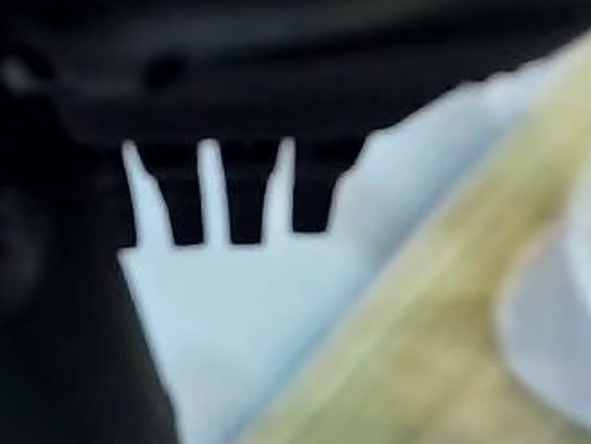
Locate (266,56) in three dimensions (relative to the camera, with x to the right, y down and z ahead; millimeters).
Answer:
(-3, -17, 56)

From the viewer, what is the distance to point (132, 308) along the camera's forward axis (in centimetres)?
6.9

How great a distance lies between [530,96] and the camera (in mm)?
285

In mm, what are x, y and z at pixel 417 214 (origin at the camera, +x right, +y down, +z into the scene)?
(66, -4, 309)

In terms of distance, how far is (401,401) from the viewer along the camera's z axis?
0.970ft

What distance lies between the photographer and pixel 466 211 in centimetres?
28.6

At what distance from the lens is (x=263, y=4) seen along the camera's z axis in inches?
1.95

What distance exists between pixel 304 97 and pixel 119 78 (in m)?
0.021

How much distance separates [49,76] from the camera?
5.3 centimetres

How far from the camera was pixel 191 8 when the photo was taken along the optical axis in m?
0.049

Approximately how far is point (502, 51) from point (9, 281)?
56 mm

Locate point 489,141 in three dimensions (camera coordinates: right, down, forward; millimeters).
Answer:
(98, -41, 293)

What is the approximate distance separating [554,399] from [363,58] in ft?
0.667

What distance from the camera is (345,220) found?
0.309m

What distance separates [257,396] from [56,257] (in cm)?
29.4

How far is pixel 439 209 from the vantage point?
297 millimetres

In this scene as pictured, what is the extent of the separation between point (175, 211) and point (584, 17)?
0.093m

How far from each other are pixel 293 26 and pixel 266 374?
29.7 cm
